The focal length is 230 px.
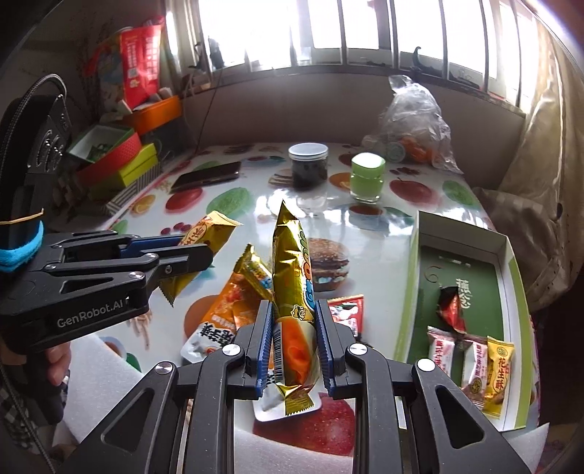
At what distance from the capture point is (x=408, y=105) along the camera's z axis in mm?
345

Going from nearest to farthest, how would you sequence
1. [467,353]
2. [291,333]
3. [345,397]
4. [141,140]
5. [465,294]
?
[345,397]
[291,333]
[467,353]
[465,294]
[141,140]

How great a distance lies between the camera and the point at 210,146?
65.1cm

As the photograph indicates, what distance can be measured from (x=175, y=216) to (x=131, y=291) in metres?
0.325

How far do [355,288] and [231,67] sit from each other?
702mm

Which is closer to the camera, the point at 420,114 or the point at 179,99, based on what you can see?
the point at 420,114

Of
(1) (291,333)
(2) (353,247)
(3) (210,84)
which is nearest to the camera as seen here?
(1) (291,333)

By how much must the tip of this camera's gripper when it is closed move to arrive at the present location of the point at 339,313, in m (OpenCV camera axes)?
(0.043, 0.023, 0.068)

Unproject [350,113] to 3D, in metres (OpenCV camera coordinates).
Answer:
(0.158, -0.363, 0.512)

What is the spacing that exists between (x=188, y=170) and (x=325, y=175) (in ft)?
1.198

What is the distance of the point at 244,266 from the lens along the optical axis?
22.8 cm

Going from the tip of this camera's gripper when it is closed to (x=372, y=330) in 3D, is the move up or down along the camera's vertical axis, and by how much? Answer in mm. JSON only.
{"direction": "down", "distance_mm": 41}

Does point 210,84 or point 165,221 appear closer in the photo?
point 165,221

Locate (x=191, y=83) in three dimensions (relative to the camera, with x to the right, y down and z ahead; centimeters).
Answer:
(-34.0, -56.1, 55.2)

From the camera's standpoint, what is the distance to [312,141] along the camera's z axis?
1.932ft

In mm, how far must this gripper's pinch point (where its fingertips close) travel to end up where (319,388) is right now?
88

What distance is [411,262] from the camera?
219 mm

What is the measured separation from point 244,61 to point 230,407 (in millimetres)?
759

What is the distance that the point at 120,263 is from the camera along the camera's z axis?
0.089 m

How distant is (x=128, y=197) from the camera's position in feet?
1.530

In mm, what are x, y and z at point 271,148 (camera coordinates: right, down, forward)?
(-54, -266, 558)

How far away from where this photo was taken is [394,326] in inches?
7.47

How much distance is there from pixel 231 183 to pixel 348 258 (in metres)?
0.290

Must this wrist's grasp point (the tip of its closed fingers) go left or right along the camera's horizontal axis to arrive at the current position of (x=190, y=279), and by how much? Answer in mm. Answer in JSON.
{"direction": "left", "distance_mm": 72}

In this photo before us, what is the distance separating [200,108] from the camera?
580 mm

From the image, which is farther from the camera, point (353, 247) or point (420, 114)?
point (420, 114)

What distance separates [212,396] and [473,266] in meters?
0.303
